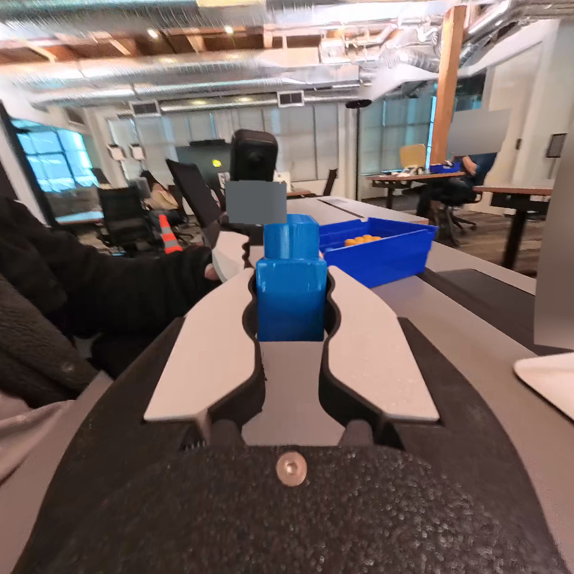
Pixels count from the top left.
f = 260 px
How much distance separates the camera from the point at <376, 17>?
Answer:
~3.06 meters
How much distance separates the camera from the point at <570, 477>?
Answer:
~0.19 meters
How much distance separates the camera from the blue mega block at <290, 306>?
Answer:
~0.12 meters
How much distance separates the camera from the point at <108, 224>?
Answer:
~2.98 meters
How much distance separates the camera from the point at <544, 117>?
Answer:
~3.73 meters
